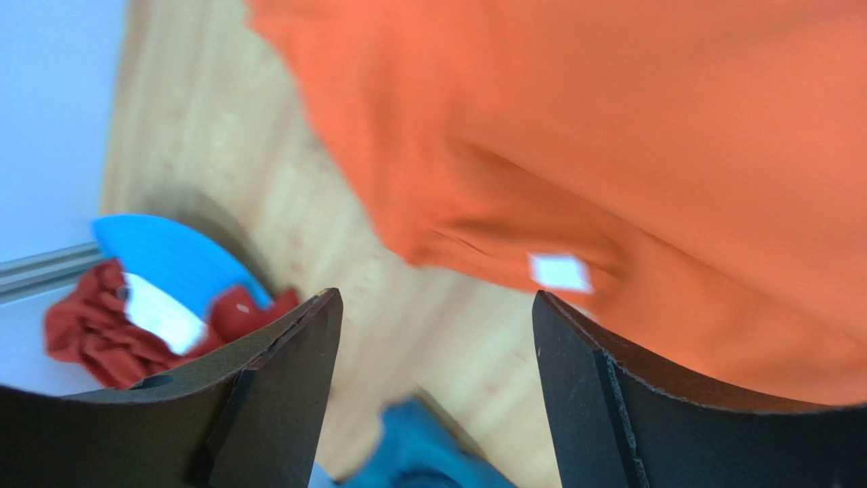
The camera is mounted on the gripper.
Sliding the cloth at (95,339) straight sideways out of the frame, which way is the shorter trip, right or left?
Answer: Left
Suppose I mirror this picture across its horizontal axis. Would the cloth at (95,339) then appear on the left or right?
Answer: Left
